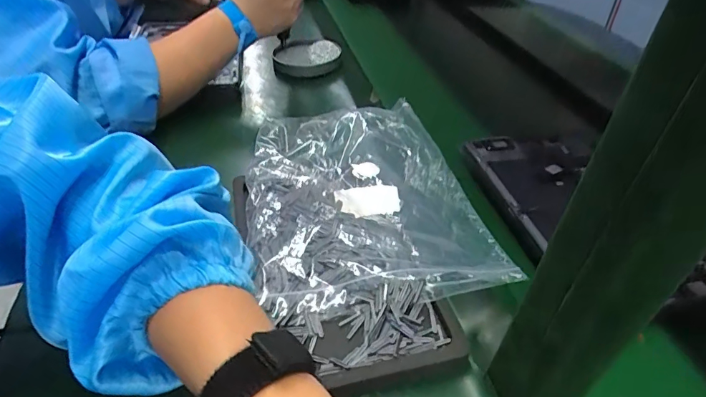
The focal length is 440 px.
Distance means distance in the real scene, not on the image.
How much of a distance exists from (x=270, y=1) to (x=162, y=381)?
1.561ft

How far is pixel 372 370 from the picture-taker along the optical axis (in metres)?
0.296

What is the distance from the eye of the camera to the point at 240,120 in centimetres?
63.7

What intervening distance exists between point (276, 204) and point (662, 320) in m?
0.348

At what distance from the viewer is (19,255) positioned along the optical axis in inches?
9.60

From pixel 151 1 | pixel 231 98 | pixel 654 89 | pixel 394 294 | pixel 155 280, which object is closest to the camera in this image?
pixel 654 89

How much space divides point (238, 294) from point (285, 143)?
330mm

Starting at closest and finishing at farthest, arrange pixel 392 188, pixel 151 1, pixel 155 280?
pixel 155 280, pixel 392 188, pixel 151 1

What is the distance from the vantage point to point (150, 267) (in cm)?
21.2

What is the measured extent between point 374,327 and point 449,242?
112 mm

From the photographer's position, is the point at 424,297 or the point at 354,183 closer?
the point at 424,297

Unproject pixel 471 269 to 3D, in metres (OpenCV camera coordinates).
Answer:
(0.098, 0.058, 0.361)

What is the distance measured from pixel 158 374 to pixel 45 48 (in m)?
0.379

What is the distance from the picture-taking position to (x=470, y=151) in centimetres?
52.0

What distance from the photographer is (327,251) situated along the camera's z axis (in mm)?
373

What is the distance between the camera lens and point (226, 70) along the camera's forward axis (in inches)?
24.74

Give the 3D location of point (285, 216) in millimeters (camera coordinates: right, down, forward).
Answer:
(-63, 17, 404)

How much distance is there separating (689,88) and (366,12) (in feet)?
2.872

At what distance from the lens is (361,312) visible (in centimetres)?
33.7

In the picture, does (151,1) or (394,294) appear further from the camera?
(151,1)

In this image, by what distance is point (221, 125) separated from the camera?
644 mm

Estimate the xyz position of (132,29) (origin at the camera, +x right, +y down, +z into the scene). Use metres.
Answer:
(-0.372, -0.286, 0.737)

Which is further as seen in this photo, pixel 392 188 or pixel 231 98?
pixel 231 98
